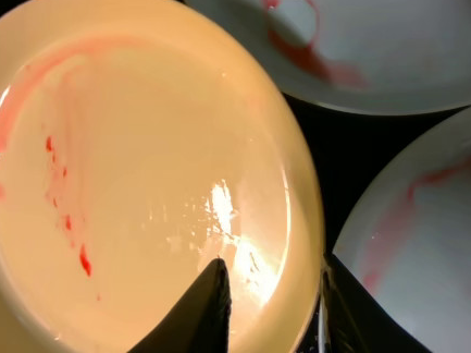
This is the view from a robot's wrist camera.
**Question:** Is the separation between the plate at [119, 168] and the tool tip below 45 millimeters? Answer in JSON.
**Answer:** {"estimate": false}

